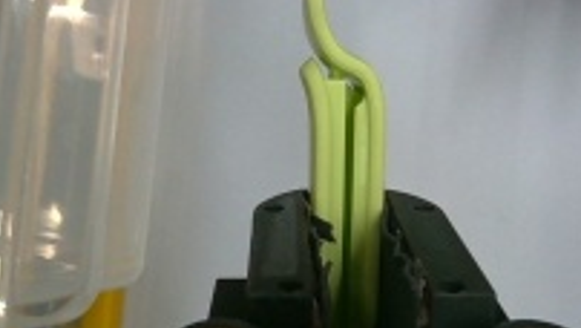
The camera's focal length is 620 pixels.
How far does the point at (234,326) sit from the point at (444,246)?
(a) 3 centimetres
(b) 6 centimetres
(a) 3 centimetres
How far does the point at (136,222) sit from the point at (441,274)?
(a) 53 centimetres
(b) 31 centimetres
(b) 31 centimetres
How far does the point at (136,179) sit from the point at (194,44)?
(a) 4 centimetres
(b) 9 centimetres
(b) 9 centimetres
